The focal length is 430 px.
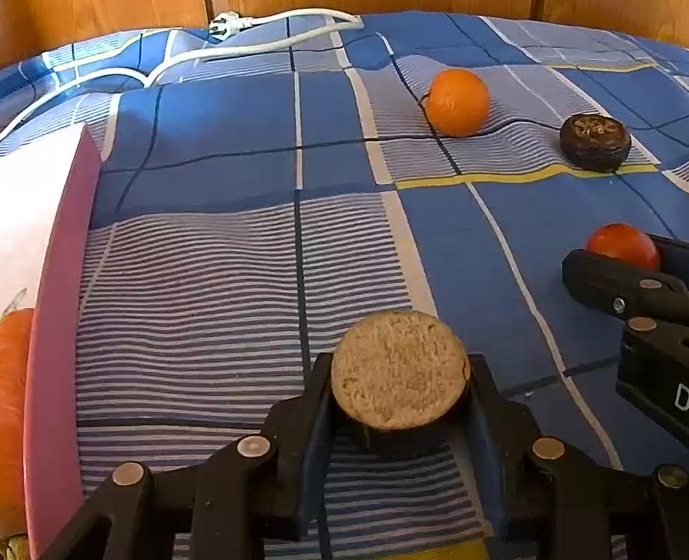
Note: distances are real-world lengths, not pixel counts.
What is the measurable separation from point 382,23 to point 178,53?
7.95 inches

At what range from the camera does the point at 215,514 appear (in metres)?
0.062

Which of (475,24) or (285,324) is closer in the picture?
(285,324)

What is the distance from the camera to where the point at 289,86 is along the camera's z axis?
260mm

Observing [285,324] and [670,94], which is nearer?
[285,324]

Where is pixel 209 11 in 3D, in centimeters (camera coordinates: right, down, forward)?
(-16.0, -29.2, 38.5)

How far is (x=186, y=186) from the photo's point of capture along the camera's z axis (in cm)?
20.4

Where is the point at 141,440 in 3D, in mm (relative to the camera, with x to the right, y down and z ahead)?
(-62, 49, 112)

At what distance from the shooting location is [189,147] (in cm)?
23.0

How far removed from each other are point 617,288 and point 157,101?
0.283 meters

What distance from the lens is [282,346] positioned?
135 mm

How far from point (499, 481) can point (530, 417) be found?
21 millimetres

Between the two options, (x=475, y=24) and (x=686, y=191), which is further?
(x=475, y=24)

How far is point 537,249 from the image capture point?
0.512 ft

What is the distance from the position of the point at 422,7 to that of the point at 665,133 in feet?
1.033

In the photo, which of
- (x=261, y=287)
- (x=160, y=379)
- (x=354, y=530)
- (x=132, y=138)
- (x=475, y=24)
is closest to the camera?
(x=354, y=530)

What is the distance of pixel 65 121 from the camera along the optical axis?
0.832 ft

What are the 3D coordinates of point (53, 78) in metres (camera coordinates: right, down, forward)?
(-0.347, -0.221, 0.363)

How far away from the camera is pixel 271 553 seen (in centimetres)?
8.8

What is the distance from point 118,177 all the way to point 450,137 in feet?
0.631

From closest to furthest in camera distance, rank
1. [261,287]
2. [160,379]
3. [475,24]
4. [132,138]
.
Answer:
[160,379] → [261,287] → [132,138] → [475,24]

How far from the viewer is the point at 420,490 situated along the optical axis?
97 millimetres

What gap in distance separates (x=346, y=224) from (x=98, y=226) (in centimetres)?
12.6
